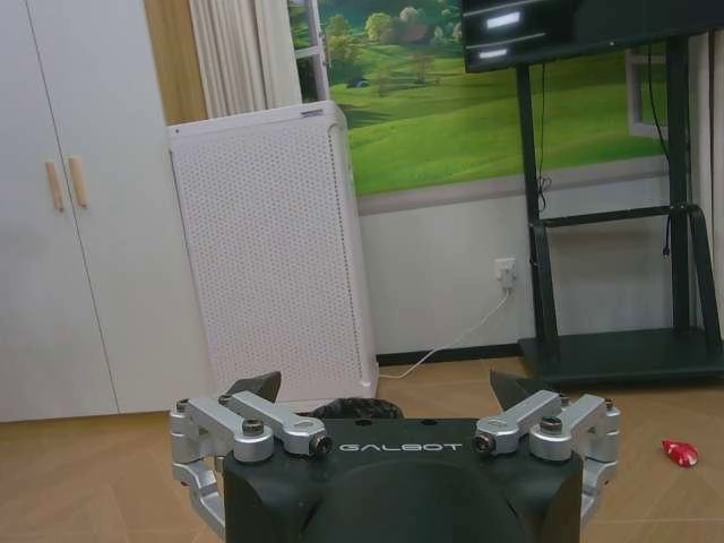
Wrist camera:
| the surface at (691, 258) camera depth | 1710 millimeters |
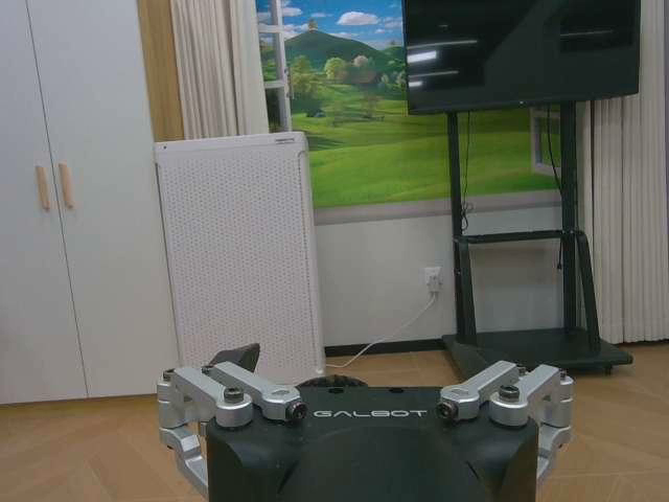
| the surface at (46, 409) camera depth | 1764 millimeters |
